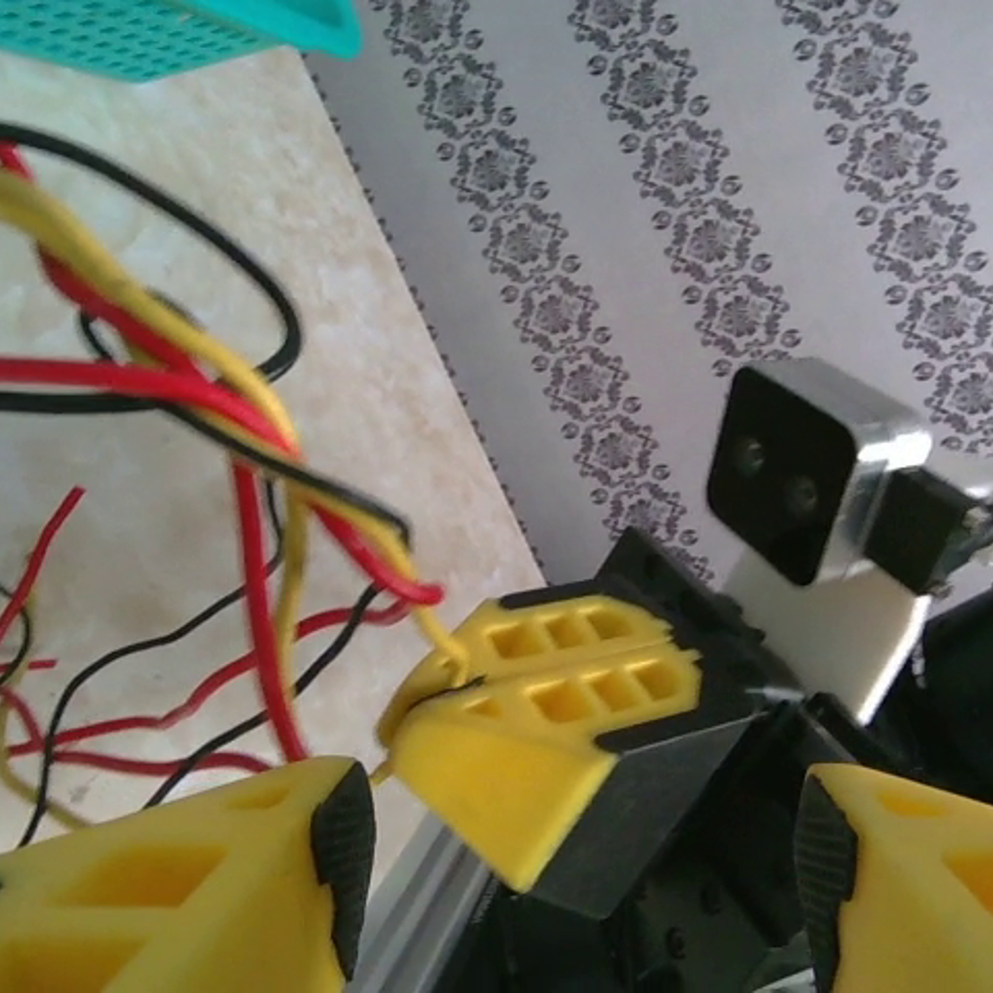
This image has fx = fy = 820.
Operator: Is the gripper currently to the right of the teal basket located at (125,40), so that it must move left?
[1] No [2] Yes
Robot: 2
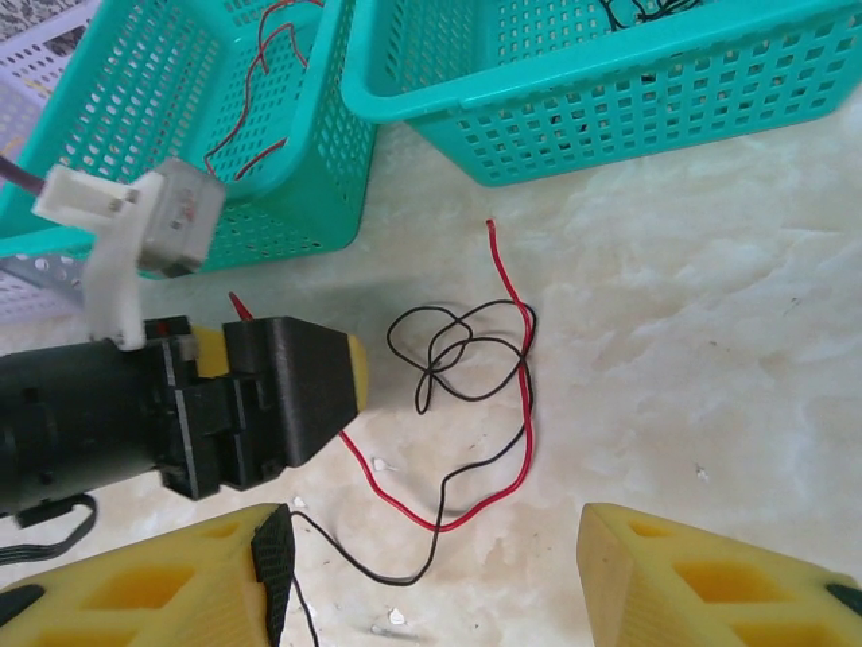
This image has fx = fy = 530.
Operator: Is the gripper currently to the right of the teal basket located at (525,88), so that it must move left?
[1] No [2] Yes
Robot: 1
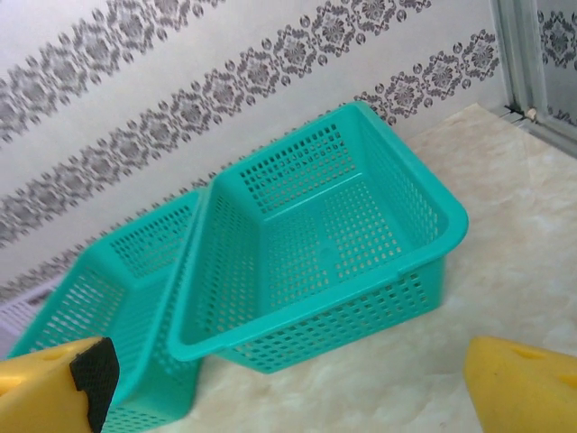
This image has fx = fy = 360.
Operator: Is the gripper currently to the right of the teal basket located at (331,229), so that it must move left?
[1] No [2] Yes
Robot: 1
